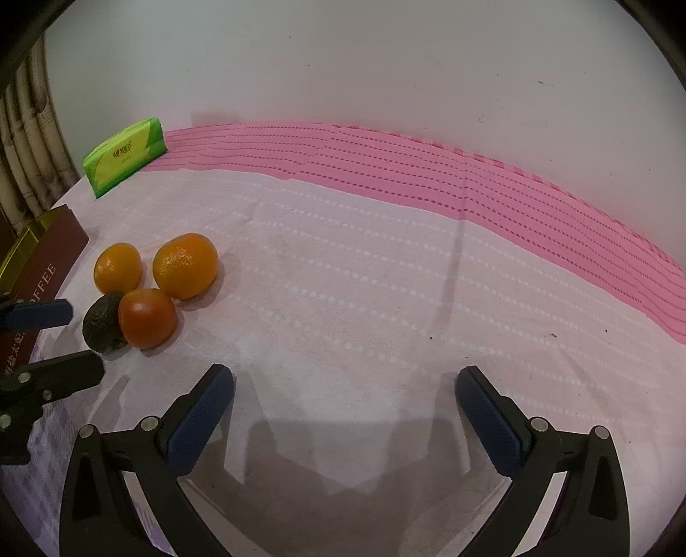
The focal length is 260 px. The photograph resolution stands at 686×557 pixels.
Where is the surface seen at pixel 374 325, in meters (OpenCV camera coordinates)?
(0.014, 0.017, 0.127)

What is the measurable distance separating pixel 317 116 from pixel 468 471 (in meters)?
0.376

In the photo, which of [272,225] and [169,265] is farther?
[272,225]

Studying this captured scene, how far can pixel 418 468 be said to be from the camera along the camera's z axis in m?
0.087

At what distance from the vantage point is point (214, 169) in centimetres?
23.0

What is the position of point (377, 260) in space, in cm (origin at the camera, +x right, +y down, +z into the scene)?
(1.9, -1.7, 15.2)

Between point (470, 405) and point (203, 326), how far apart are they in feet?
0.433

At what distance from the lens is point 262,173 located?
21.7 centimetres

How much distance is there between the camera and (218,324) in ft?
0.414

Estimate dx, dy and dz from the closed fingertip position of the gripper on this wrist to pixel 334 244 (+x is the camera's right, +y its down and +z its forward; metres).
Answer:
(-0.007, -0.065, 0.031)

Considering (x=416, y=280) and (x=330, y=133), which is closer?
(x=416, y=280)

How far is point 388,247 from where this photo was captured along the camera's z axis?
0.522 feet

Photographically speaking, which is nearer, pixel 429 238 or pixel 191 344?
pixel 191 344

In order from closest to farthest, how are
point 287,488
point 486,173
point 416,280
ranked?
point 287,488 → point 416,280 → point 486,173

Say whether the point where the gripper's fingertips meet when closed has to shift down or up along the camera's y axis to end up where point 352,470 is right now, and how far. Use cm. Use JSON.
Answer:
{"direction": "down", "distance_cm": 3.5}

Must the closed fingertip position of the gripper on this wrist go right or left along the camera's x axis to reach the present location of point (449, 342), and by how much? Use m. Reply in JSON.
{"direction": "right", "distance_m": 0.050}

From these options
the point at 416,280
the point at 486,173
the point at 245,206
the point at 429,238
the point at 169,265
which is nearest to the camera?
the point at 169,265

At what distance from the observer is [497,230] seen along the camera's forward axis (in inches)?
6.78

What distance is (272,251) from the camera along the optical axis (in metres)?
0.157

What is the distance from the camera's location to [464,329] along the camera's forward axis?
0.125 m

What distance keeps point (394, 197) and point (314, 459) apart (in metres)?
0.179

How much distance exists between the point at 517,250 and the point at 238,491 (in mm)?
218

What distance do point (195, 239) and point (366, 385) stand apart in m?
0.112

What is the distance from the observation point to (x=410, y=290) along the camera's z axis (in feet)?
0.459

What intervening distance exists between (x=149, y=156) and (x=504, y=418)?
456 millimetres

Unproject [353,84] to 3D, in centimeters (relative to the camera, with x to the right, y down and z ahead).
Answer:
(1.0, -24.3, 24.2)

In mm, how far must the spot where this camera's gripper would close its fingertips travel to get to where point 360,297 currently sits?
34
